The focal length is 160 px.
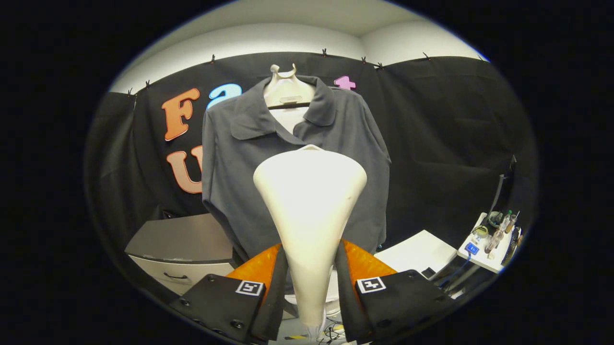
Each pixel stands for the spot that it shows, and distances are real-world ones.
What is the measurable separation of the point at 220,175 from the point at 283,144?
154 mm

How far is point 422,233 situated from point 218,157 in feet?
4.08

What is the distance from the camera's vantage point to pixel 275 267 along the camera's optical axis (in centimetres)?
9.1

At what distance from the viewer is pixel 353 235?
41.0cm

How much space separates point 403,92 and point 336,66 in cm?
54.9

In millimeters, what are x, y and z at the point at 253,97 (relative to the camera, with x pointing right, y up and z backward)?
(-120, 195, -274)

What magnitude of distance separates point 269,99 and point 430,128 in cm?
108.9

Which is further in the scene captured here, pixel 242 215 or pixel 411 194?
pixel 411 194

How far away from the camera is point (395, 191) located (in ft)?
3.89

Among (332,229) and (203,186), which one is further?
(203,186)

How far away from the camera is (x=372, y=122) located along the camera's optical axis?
1.152ft

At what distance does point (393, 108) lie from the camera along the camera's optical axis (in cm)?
99.3

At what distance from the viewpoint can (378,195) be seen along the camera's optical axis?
15.36 inches

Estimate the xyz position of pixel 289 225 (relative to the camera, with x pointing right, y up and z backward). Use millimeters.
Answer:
(-17, -44, -123)

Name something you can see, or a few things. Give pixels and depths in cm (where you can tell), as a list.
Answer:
- shirt [240,158]: 30.1 cm
- cabinet [184,239]: 36.5 cm
- steamer [309,201]

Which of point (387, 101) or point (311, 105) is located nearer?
point (311, 105)

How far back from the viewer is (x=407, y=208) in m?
1.12

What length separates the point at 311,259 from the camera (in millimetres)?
113
